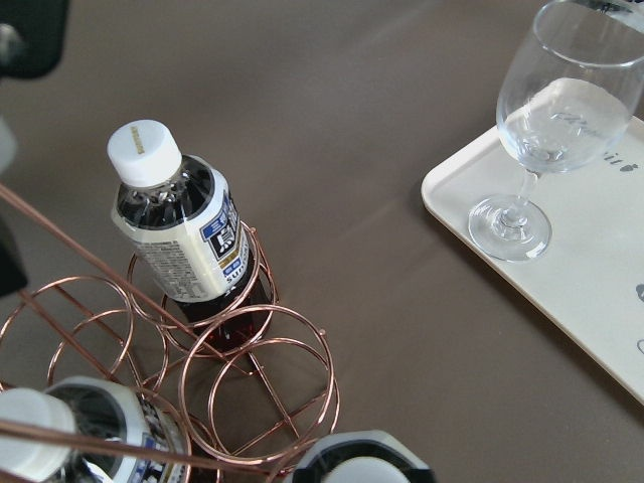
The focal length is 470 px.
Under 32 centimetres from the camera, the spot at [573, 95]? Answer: yes
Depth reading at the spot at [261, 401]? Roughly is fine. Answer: 36 centimetres
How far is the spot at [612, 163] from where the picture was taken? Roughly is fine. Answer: 44 centimetres
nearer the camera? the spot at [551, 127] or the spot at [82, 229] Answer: the spot at [551, 127]
